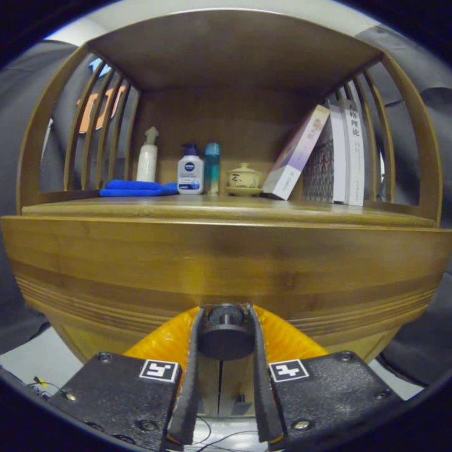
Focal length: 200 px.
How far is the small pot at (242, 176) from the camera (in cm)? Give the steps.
True size ≈ 7.4 cm
Edges: (226, 174), (261, 176)
Size in the image = √((261 - 226)² + (176 - 174)²) = 35 px
Distance = focal length · true size / size in the image = 200 · 7.4 / 35 = 42.3 cm
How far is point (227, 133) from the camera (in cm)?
45.9
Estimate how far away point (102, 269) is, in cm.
14.3
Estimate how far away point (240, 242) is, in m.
0.146
